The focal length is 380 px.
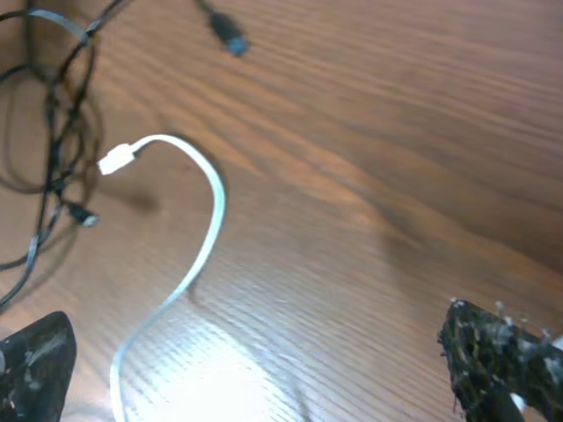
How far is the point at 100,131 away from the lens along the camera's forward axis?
296 millimetres

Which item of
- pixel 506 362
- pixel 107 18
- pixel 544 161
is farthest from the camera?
pixel 107 18

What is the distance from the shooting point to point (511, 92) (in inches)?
8.86

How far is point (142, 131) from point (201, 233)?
98 mm

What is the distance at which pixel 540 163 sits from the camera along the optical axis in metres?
0.214

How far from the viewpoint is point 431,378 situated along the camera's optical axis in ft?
0.671

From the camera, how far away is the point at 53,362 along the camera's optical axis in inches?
3.28

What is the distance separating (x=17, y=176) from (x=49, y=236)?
0.235ft

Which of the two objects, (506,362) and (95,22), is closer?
(506,362)

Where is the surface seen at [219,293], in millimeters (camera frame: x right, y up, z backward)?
(-40, -53, -242)

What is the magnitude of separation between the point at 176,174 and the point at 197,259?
6.5 centimetres

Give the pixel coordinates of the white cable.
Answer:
[216,223]

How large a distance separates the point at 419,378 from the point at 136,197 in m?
0.215

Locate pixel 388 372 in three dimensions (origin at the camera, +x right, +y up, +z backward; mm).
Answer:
(57, -87, -209)

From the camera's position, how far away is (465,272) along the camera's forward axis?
8.31 inches

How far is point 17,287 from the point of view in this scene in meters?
0.286

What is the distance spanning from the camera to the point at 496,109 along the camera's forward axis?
8.86 inches
